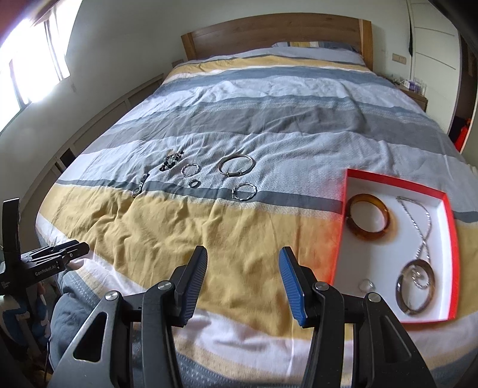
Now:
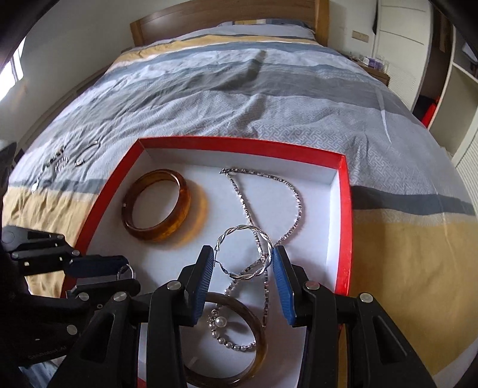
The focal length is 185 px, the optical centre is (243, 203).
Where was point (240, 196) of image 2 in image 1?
[408, 214]
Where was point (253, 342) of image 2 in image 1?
[427, 282]
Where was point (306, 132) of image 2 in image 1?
[421, 177]
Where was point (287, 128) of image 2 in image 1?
[412, 173]
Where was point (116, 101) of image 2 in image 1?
[230, 115]
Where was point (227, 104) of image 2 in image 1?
[371, 147]
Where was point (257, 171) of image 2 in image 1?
[410, 199]
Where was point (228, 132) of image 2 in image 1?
[387, 172]
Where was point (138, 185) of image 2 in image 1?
[350, 204]
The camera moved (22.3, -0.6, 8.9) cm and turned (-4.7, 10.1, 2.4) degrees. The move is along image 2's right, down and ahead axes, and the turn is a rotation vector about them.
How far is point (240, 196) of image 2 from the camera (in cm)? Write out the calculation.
In image 1: (408, 214)
Lens distortion: too large to triangulate
Estimated depth ≈ 15.8 cm
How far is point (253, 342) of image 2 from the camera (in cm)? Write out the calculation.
In image 1: (427, 282)
Lens distortion: too large to triangulate
Estimated depth ≈ 9.8 cm
